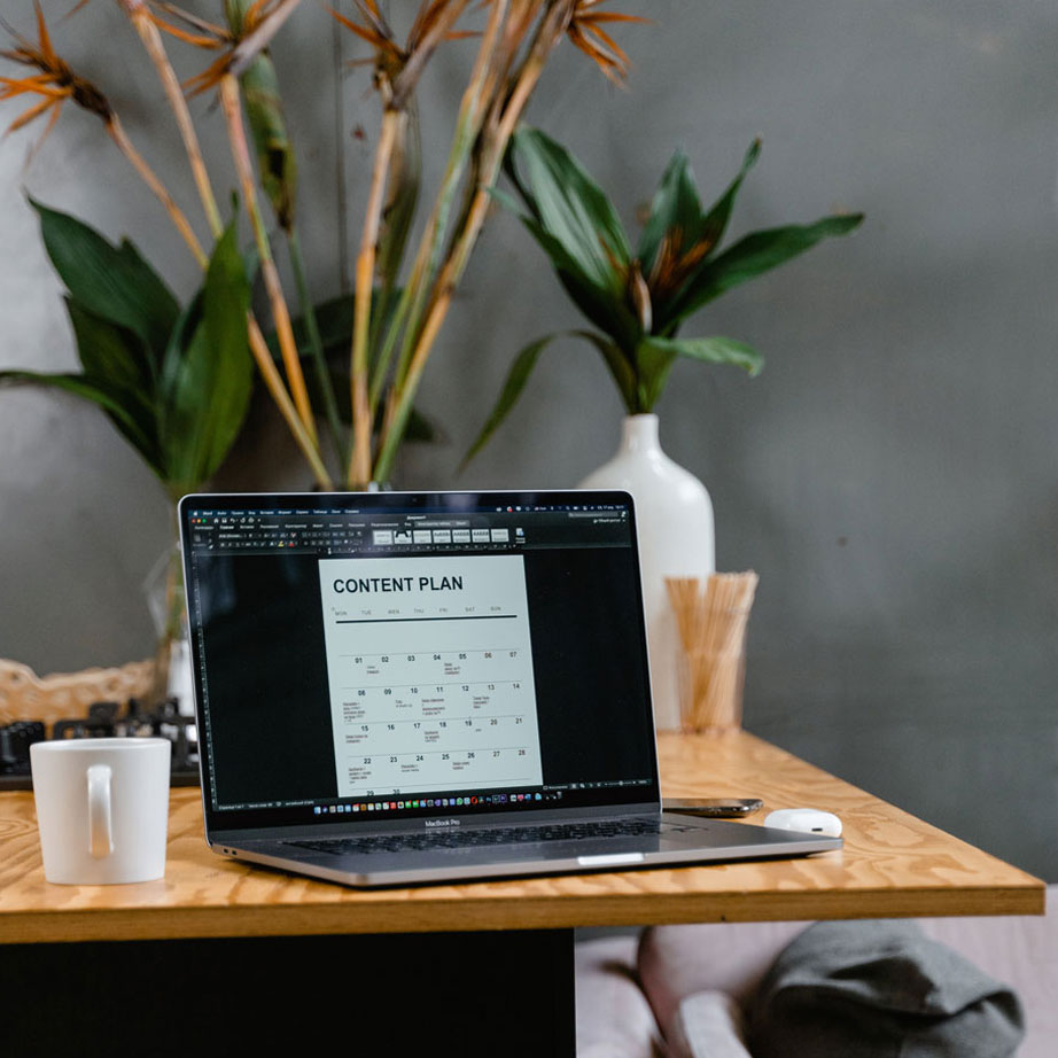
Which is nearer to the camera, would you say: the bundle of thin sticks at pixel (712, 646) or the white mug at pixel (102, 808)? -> white mug
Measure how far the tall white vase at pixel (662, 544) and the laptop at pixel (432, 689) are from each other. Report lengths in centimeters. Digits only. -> 56.5
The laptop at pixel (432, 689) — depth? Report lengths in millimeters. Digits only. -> 1205
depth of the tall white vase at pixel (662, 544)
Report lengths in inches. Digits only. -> 68.2
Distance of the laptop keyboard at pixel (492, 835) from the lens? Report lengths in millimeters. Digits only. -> 1151
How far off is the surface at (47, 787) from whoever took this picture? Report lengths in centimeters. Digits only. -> 106.1
